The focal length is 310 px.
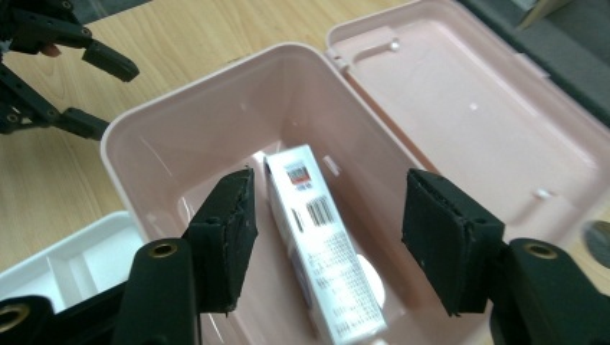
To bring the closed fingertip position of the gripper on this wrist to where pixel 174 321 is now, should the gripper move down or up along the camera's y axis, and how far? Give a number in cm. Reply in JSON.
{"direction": "down", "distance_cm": 1.7}

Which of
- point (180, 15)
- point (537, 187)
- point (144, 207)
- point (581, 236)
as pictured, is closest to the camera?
point (144, 207)

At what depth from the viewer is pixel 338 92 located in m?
0.227

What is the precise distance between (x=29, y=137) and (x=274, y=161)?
0.931ft

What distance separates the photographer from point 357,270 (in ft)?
0.652

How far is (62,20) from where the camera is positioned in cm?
24.3

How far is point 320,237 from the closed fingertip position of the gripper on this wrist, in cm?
10.1

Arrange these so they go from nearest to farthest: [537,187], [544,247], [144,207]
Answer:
[544,247] → [144,207] → [537,187]

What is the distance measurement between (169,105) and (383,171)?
0.513 feet

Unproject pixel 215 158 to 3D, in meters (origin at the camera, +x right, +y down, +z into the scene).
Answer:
(-0.082, -0.012, 0.288)

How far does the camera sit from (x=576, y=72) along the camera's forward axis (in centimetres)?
120.3

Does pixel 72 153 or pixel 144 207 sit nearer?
pixel 144 207

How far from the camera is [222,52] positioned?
1.261 feet

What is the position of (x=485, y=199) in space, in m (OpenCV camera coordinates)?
(0.131, 0.020, 0.226)

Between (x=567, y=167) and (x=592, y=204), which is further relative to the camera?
(x=567, y=167)

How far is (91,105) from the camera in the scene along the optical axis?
0.343 metres

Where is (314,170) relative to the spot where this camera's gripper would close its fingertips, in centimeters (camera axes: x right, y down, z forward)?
(-0.2, -0.8, 11.2)

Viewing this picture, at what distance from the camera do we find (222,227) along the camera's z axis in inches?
2.69

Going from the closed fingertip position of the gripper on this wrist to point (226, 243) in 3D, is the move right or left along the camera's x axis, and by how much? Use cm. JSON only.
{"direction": "left", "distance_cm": 2.6}

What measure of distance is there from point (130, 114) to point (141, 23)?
27.4 centimetres

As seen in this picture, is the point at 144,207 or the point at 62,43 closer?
the point at 144,207

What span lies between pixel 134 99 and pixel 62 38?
0.111 m

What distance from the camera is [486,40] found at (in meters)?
0.276

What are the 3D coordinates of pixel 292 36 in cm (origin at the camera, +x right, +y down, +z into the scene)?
(-1.5, -17.4, 40.1)

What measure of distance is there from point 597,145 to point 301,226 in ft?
0.771

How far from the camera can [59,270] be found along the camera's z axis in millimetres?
258

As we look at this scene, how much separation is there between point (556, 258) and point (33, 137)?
42.6cm
